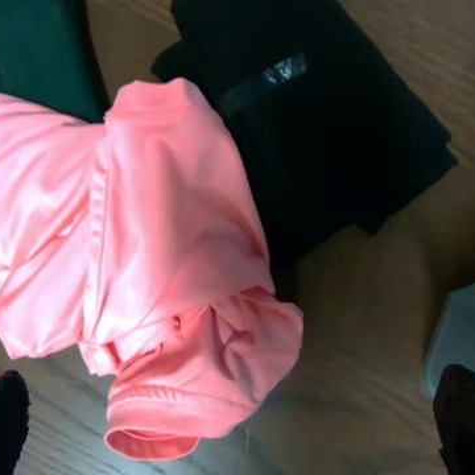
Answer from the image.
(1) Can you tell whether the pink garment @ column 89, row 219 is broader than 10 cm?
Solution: Yes
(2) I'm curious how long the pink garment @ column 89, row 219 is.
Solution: About 22.6 cm
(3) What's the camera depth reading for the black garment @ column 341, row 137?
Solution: About 25.8 cm
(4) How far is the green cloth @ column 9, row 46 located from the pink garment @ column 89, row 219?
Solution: About 13.7 cm
